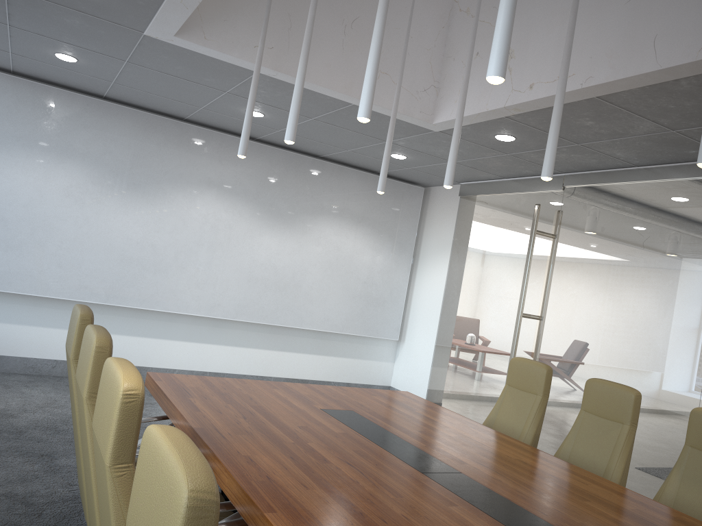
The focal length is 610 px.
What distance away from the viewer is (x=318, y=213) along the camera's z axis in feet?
29.1

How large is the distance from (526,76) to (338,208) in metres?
4.38

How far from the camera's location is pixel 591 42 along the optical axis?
4.47 m

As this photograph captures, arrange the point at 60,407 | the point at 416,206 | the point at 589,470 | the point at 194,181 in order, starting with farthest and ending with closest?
the point at 416,206
the point at 194,181
the point at 60,407
the point at 589,470

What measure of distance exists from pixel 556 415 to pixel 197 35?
5.42m

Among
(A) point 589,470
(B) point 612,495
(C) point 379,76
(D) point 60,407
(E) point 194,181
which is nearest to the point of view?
(B) point 612,495

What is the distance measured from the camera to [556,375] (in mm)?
6977

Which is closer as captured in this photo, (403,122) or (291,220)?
(403,122)

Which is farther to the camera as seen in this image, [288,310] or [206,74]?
[288,310]

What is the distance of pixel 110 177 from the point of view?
751 cm

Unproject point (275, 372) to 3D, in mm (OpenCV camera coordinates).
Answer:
(-1103, 1606, 8931)

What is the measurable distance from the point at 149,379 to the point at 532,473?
261cm

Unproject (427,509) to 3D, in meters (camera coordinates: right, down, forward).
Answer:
(0.33, 1.05, 2.60)

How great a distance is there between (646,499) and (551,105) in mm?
3065

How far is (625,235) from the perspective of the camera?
6.48 metres

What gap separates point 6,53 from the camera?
6.28m

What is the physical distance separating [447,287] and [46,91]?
5.84 meters

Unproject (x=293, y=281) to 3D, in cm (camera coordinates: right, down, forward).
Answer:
(-82, 26, 875)

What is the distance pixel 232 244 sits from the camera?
829 centimetres

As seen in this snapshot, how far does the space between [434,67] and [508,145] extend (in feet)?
3.82

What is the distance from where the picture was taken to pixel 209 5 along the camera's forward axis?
16.4ft

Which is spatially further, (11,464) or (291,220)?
(291,220)

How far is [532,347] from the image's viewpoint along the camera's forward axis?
736 cm
